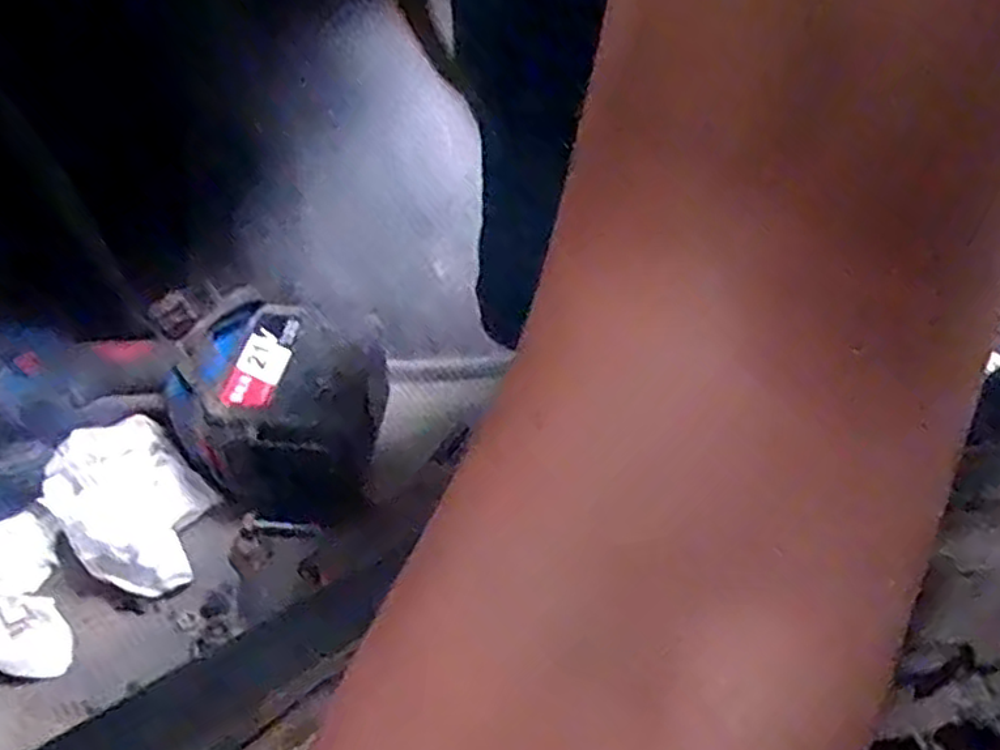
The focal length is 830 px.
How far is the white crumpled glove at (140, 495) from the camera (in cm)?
49.2
